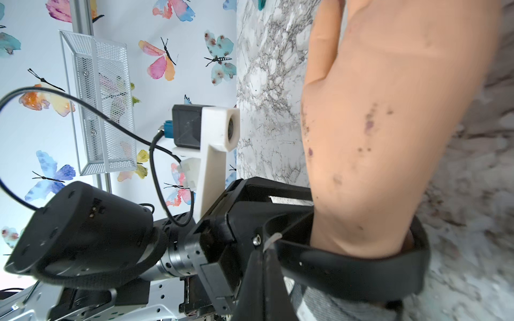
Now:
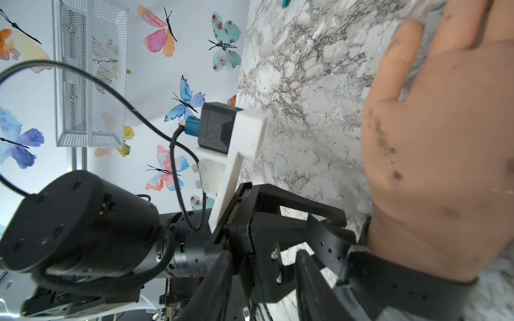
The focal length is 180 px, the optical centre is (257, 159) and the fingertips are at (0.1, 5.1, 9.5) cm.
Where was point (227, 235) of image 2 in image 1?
[209, 226]
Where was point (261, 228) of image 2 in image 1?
[239, 215]
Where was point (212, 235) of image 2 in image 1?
[194, 227]
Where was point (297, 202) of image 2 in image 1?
[283, 189]
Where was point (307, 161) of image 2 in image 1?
[296, 152]
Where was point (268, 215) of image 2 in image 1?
[249, 203]
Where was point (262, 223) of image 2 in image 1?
[241, 211]
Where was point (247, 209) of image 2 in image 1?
[230, 201]
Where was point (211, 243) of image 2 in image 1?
[191, 234]
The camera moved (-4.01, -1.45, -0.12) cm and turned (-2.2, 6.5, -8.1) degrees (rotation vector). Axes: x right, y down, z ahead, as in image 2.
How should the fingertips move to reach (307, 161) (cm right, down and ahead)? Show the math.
Match in image 1: (296, 152)
Lens distortion: small
Without the rotation = (296, 152) rotated by (2.2, -6.5, 8.1) degrees = (276, 149)
Disparity in x = 276 − 307 = -31 px
Pixels from centre = 276 − 257 = 19 px
Depth = (focal length × move right − pixels from centre × move ahead) ÷ disparity = (180 × (-4.01) − 19 × (-0.12)) ÷ (-31) = (-721.8 − (-2.28)) ÷ (-31) = -719.52 ÷ (-31) = 23.2 cm
Right of the camera ≈ 6.3 cm
Down from the camera ≈ 0.2 cm
Offset = (right, down, depth) − fingertips = (6.3, 0.2, 23.2) − (0.1, 5.1, 9.5) = (6.2, -4.9, 13.7) cm
Between the fingers? no
